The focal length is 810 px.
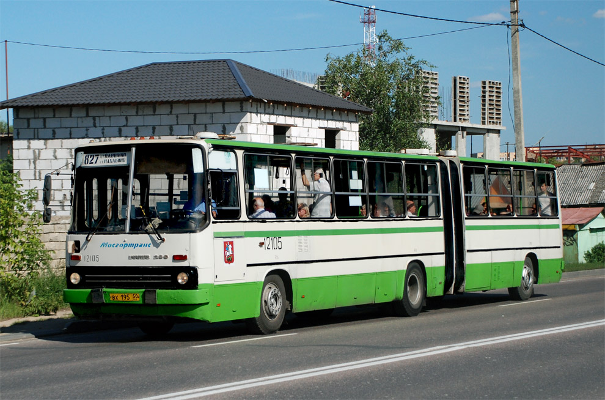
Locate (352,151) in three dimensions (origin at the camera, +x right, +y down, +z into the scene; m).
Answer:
(0.88, -0.84, 14.28)

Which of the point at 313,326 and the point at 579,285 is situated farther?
the point at 579,285

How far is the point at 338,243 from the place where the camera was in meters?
13.7

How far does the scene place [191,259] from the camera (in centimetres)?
1097

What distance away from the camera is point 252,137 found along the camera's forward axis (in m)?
23.0

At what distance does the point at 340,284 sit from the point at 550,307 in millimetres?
5065

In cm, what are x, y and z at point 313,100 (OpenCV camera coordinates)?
(36, -317, 2589)

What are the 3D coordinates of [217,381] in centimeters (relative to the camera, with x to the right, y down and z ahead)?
(-86, 184, 824)

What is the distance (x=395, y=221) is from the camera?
49.5 ft

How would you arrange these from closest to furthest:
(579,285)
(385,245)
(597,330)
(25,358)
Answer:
(25,358) → (597,330) → (385,245) → (579,285)

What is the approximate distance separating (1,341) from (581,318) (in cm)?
951

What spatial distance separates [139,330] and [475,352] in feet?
19.1

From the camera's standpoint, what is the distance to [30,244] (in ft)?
47.8

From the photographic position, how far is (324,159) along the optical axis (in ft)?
44.6

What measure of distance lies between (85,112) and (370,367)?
17290 millimetres

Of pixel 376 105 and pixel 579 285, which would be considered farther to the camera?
pixel 376 105

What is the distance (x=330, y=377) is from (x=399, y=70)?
32.4 meters

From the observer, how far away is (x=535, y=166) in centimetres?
1945

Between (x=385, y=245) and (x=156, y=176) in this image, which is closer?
(x=156, y=176)

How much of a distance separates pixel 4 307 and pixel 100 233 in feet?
12.6

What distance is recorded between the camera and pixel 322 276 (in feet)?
43.7

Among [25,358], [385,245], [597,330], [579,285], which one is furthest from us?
[579,285]

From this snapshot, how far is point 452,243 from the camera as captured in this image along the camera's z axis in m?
16.5
